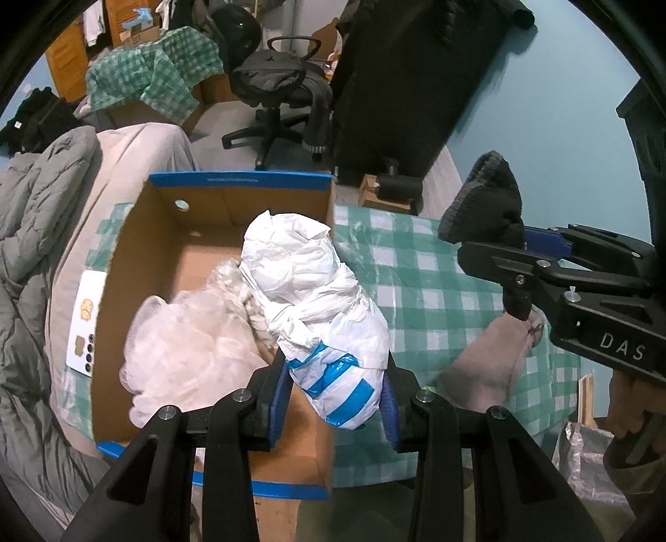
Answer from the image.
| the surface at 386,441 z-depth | 26.8 cm |
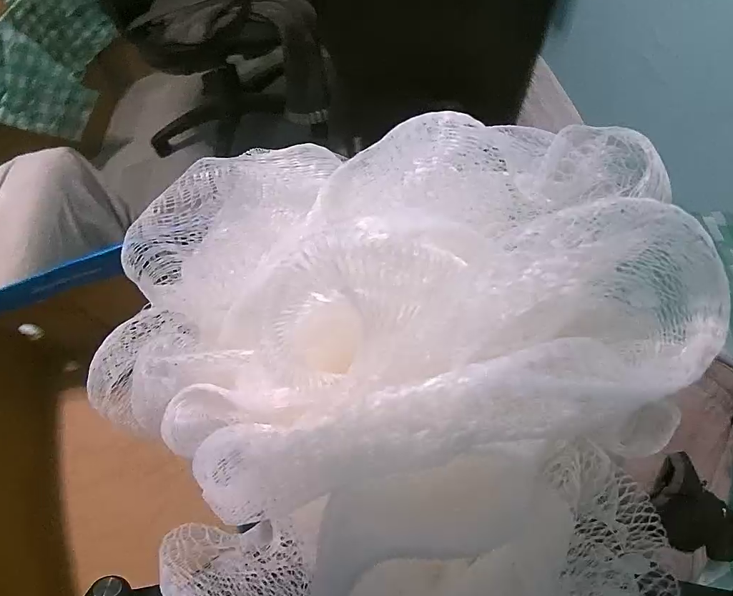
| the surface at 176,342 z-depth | 9.3 cm |
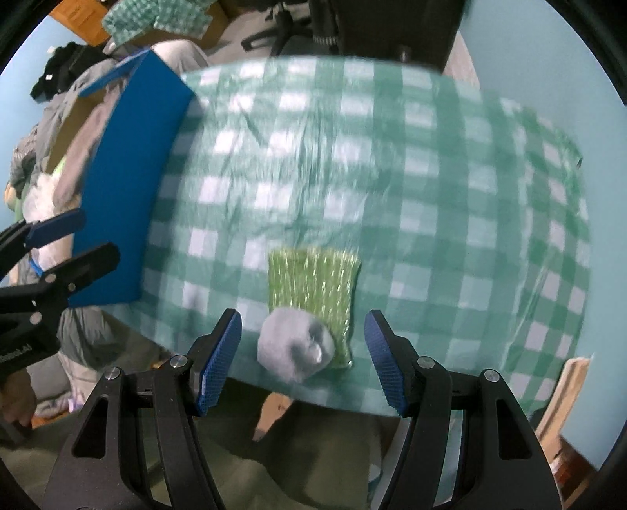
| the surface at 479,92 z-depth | 18.8 cm |
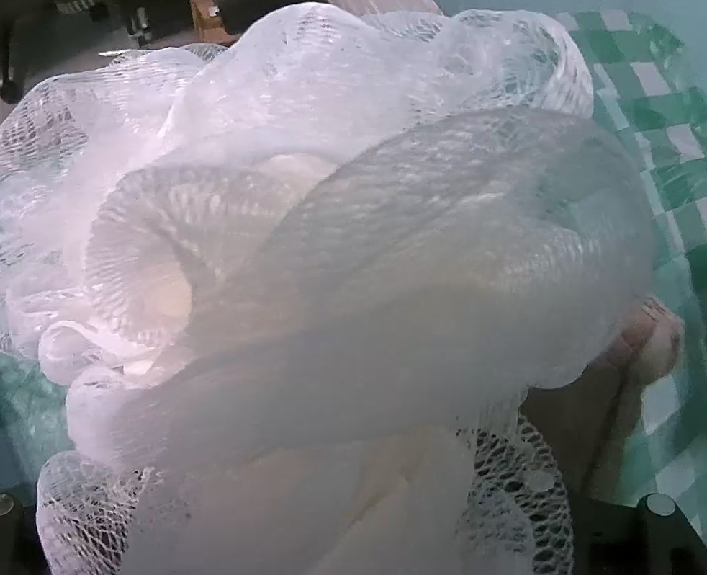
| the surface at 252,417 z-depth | 6.9 cm |
